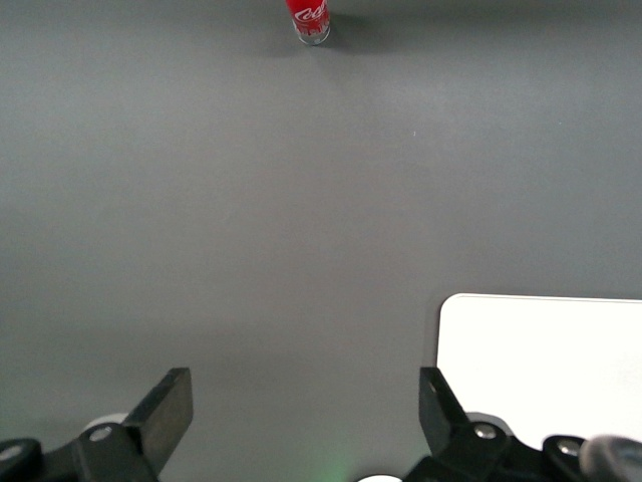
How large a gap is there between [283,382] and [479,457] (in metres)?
0.59

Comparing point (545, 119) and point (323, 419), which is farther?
point (323, 419)

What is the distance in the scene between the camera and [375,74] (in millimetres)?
579

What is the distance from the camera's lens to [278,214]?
0.61 m

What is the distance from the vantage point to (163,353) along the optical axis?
2.104 feet

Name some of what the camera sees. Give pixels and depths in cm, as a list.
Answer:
- coke bottle (309, 21): 50.3 cm

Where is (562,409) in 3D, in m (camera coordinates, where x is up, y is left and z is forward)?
(-0.274, -0.386, 0.625)

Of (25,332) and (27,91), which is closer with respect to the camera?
(27,91)

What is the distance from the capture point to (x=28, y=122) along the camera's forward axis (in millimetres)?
604

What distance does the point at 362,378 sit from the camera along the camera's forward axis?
0.63m

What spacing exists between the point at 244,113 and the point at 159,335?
0.39m

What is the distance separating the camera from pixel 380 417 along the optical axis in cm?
64.1

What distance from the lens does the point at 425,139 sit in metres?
0.59

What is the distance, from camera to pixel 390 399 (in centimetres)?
63.6

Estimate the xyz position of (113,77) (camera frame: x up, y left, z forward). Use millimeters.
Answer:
(253, 328, 593)

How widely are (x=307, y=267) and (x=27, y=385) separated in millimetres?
526

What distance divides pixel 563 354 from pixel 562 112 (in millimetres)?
378
